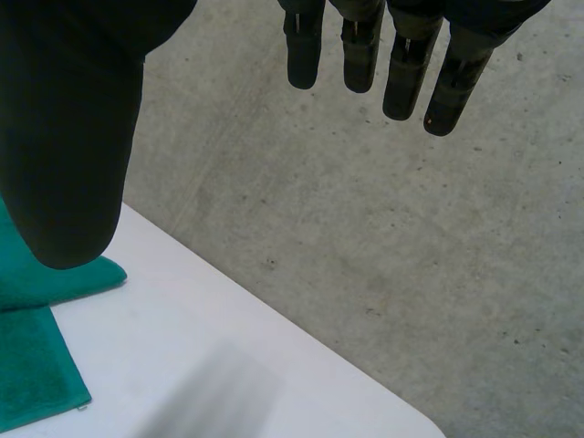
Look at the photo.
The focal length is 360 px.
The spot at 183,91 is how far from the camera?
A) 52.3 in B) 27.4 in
B

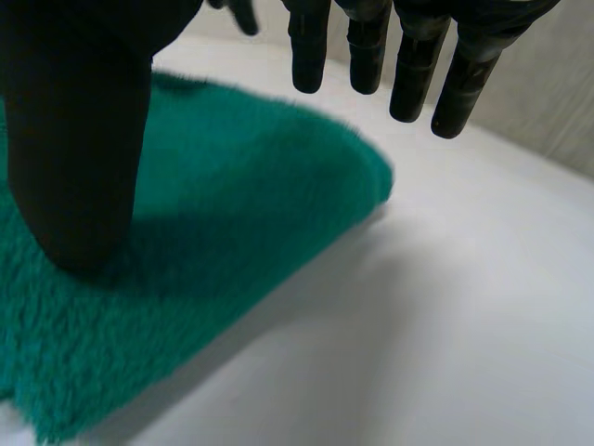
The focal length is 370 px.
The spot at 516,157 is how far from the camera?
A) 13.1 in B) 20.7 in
B

